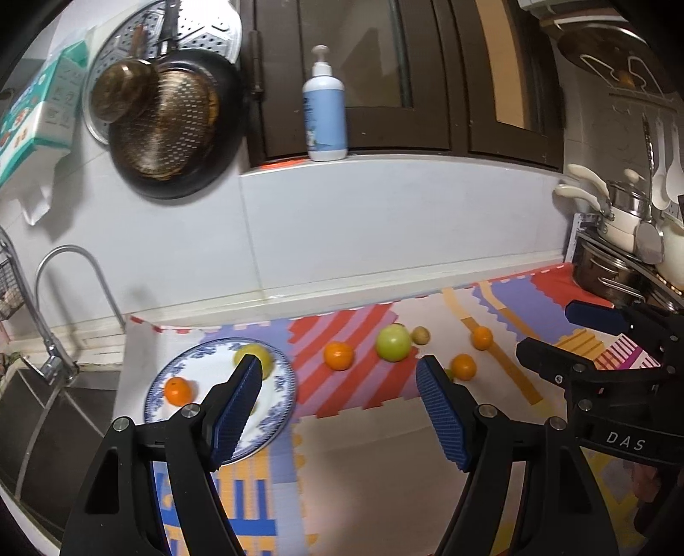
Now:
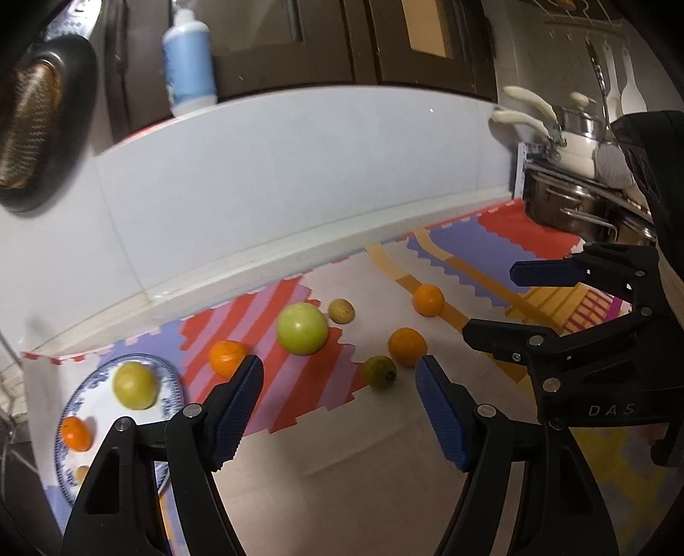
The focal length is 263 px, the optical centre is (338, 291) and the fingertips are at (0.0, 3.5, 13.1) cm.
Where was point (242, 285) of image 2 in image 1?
[346, 302]
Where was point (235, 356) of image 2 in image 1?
[345, 353]
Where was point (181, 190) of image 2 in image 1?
[313, 221]
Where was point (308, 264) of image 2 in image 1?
[398, 296]
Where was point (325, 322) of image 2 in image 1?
[410, 341]
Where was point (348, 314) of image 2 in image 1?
[425, 339]
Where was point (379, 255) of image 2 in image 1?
[450, 298]
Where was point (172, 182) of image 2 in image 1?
[307, 213]
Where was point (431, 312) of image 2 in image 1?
[482, 347]
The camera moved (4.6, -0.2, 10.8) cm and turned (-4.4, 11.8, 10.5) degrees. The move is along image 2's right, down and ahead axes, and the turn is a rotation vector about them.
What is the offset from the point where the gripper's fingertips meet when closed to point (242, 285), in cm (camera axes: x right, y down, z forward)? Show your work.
In image 1: (346, 302)
Lens distortion: too large to triangulate
Depth by eye: about 32.3 cm
Right of the camera: about -12.4 cm
Down from the camera: about -0.7 cm
From the fingertips = (right, down, depth) - fingertips = (-12.4, -0.7, 32.3) - (0.0, 3.5, 13.1) = (-12.4, -4.2, 19.2) cm
If I closed now, would that point be between the fingertips? no
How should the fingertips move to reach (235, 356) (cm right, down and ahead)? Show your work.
In image 1: (345, 353)
Lens distortion: too large to triangulate
Depth by eye: about 21.8 cm
Right of the camera: about -9.3 cm
Down from the camera: about 5.8 cm
From the fingertips = (right, down, depth) - fingertips = (-9.3, 5.8, 21.8) - (0.0, 3.5, 13.1) = (-9.3, 2.3, 8.7) cm
If I closed now, would that point be between the fingertips? no
